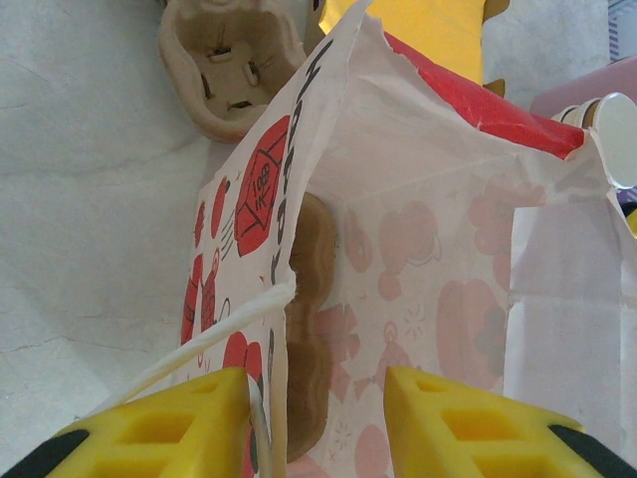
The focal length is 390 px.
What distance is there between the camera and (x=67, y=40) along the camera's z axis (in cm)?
28.6

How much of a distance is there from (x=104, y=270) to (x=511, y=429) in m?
0.29

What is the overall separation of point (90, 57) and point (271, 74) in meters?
0.14

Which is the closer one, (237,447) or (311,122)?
(237,447)

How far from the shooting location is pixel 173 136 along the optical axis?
31.7 centimetres

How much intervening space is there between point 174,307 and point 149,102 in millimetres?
165

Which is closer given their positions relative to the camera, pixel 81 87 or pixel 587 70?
pixel 81 87

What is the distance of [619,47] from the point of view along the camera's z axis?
0.66 metres

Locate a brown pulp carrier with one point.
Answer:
[313, 258]

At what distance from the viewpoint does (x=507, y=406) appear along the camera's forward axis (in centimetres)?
6.9

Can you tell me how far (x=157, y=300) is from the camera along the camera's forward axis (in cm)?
30.5

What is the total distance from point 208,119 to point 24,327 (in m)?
0.19

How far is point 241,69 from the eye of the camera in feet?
1.07

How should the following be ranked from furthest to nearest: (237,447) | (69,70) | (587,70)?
(587,70)
(69,70)
(237,447)

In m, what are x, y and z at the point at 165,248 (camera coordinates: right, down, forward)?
(-0.117, 0.006, 0.309)

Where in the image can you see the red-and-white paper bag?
(438, 250)

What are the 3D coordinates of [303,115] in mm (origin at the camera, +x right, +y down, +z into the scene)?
(-3, -36, 111)

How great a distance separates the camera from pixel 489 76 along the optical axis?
49.1 centimetres

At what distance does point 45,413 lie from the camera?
0.881 feet
